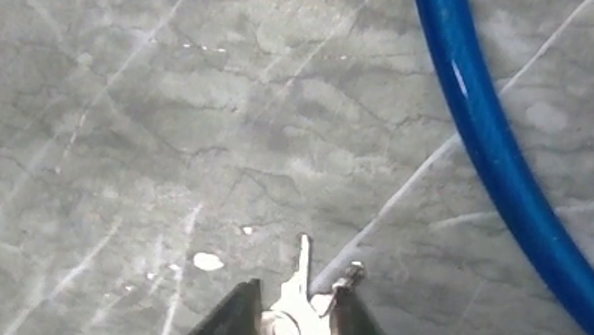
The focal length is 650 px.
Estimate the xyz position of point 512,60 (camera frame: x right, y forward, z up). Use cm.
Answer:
(5.3, 16.1, 2.6)

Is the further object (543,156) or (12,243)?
(12,243)

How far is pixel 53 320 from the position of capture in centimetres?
19.7

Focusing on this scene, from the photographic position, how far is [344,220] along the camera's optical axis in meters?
0.175

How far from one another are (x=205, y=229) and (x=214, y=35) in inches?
2.09

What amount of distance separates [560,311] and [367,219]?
0.056 metres

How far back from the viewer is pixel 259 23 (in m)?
0.172

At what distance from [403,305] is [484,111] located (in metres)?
0.057

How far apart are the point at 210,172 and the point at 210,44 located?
1.36 inches

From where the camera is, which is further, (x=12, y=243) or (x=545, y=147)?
(x=12, y=243)

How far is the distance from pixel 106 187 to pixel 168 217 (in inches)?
0.78

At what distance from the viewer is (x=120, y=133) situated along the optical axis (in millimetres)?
185

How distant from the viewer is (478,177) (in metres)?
0.166

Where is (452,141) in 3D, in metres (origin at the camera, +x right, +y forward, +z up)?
(0.040, 0.166, 0.007)

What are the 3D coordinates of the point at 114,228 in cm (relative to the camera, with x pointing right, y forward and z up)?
(-5.3, 18.9, -1.8)

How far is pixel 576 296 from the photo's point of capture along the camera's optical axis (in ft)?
0.517

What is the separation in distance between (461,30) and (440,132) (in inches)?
1.04

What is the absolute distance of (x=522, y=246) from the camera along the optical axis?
16.1 cm

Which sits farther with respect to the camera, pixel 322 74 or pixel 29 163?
pixel 29 163

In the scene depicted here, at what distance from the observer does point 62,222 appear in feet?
0.630

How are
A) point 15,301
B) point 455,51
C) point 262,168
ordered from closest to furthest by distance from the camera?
point 455,51
point 262,168
point 15,301

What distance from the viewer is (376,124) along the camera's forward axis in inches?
6.68

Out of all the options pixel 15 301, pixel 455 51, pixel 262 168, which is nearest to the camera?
pixel 455 51
